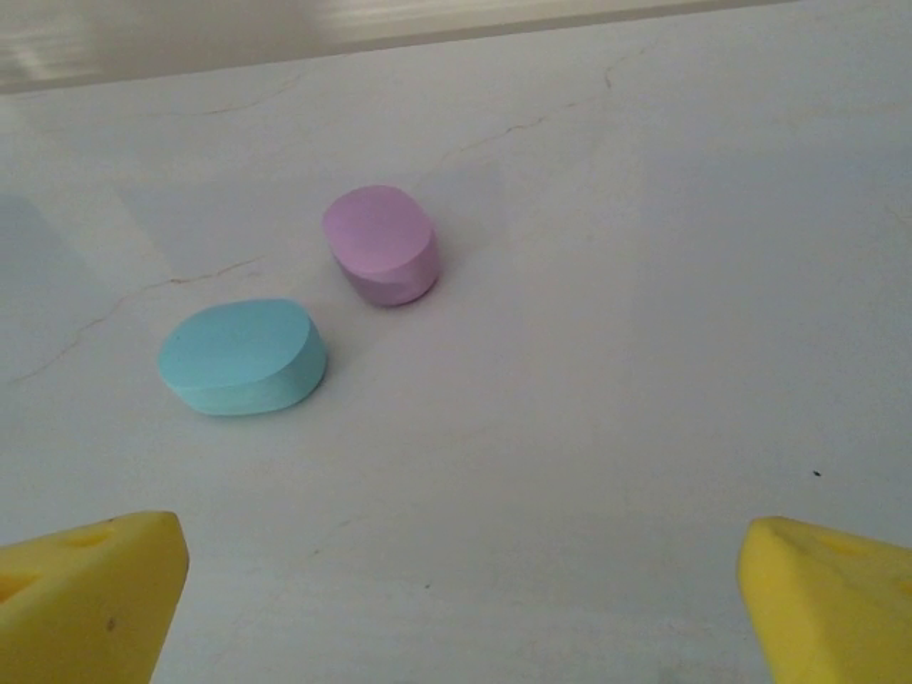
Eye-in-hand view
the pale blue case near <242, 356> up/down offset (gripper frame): Down by 0.020 metres.
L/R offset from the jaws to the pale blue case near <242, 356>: Left by 0.076 metres.
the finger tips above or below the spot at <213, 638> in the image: Above.
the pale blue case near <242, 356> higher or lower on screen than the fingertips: Higher.
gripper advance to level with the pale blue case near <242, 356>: 0.103 metres.
